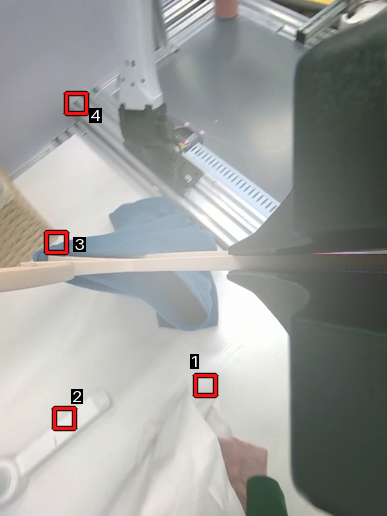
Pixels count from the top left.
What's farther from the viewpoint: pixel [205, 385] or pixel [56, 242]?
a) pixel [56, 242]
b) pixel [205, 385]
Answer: a
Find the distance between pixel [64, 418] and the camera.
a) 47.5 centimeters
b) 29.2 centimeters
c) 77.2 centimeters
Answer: a
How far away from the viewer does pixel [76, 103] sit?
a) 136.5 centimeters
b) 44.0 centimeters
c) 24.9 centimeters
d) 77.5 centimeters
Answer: d
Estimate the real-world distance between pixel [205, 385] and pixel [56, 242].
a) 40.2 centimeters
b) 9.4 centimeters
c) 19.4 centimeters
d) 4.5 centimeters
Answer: a
